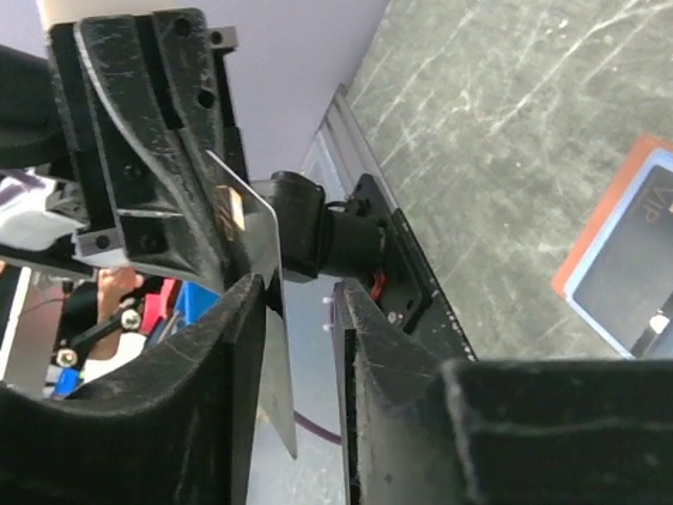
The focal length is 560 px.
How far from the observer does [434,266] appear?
472 millimetres

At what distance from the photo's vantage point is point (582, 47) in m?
0.36

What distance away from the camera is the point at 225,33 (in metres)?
0.24

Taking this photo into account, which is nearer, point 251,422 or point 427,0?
point 251,422

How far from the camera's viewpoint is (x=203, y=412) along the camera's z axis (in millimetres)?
80

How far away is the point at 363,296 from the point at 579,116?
0.952 ft

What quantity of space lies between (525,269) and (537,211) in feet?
0.13

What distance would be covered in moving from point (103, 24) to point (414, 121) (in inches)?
15.13

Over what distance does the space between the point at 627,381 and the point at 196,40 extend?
21.5cm

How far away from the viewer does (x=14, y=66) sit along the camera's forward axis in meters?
0.27

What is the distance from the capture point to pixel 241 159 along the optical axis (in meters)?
0.25

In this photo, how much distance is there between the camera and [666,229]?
27.3 centimetres

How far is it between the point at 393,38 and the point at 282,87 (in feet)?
0.56

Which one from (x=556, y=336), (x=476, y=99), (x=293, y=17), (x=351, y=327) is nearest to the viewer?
(x=351, y=327)

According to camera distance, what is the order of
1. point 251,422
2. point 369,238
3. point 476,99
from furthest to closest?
point 369,238, point 476,99, point 251,422

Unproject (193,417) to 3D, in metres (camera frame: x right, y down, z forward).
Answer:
(-0.019, 0.022, 0.075)

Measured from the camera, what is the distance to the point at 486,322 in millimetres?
400

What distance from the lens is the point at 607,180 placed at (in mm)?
326

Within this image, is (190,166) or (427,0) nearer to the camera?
(190,166)

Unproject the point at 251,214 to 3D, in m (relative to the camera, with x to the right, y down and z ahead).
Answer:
(-0.024, -0.011, 0.158)

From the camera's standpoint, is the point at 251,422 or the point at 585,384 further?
the point at 251,422

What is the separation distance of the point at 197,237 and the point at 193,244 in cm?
1.1

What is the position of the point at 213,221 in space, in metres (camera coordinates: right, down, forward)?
(-0.040, -0.010, 0.179)
